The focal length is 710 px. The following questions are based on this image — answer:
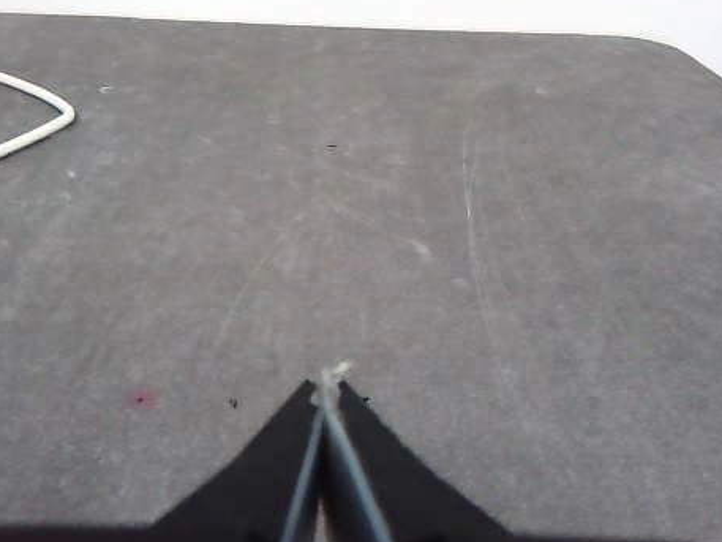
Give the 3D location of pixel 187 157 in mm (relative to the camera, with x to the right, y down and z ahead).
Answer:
(-113, -74, 460)

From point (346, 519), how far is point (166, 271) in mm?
271

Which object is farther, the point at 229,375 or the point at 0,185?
the point at 0,185

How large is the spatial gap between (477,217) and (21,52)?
42.3cm

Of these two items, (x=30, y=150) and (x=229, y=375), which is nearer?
(x=229, y=375)

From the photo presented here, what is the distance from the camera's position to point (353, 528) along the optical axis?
99mm

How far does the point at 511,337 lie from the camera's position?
335 mm

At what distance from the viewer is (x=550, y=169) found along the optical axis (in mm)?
487

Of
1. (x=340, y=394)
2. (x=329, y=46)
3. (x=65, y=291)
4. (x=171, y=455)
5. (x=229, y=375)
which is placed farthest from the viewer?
(x=329, y=46)

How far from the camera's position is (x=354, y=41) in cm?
68.9

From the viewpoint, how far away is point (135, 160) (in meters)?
0.449

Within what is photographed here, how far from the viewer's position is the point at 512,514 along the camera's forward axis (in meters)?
0.255

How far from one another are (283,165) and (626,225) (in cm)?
21.5

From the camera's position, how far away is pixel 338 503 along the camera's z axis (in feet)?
0.354

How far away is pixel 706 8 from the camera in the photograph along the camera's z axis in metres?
0.764

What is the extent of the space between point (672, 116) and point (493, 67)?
16.2 cm

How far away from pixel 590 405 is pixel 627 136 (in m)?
0.308

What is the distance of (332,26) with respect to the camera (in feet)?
2.400

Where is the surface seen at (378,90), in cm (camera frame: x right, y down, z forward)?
(1.4, -14.9, 58.6)

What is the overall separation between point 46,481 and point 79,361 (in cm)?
6.1

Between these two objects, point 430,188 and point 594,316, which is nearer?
point 594,316

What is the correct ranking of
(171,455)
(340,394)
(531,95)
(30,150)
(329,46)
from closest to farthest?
(340,394) < (171,455) < (30,150) < (531,95) < (329,46)

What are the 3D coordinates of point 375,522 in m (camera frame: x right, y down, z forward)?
(0.002, 0.029, 0.084)
